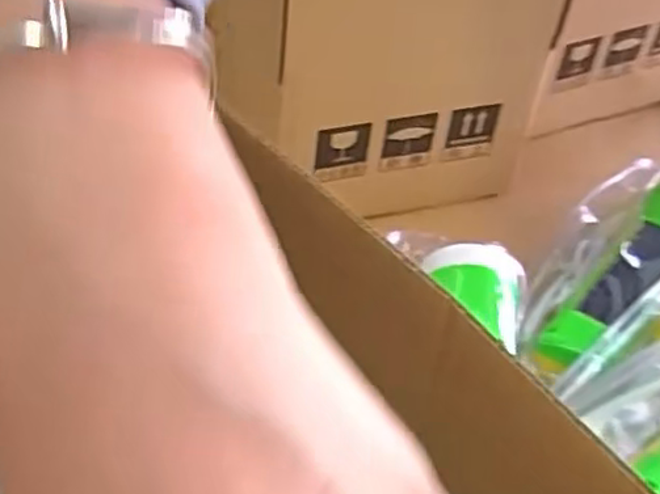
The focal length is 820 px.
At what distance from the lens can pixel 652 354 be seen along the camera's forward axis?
0.390m

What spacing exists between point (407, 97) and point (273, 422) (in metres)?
0.355

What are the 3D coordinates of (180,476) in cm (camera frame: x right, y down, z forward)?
(-2.4, 3.7, 13.2)

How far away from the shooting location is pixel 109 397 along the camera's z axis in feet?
0.422

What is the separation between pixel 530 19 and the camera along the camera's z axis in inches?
18.13

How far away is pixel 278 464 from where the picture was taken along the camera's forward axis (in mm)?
140

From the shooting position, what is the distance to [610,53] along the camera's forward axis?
59.0cm

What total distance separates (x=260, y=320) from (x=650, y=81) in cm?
57.3

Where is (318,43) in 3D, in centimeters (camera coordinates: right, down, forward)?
(-0.6, -10.7, 42.9)

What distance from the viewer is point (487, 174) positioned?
54.3 cm

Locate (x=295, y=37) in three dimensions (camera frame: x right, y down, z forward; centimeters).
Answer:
(-1.8, -10.9, 42.4)

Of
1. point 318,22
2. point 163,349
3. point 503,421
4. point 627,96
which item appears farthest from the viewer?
point 627,96

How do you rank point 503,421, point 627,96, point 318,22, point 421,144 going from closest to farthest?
1. point 503,421
2. point 318,22
3. point 421,144
4. point 627,96

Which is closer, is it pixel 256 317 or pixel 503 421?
pixel 256 317

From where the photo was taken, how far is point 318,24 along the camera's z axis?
0.421m

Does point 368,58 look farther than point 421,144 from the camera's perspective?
No

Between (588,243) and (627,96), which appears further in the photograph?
(627,96)

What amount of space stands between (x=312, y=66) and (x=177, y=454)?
1.091ft

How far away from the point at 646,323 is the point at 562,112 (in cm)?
23.3

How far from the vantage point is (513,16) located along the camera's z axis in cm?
45.4

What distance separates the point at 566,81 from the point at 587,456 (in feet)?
1.434

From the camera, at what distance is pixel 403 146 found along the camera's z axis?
1.636 feet

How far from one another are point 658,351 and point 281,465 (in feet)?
0.978
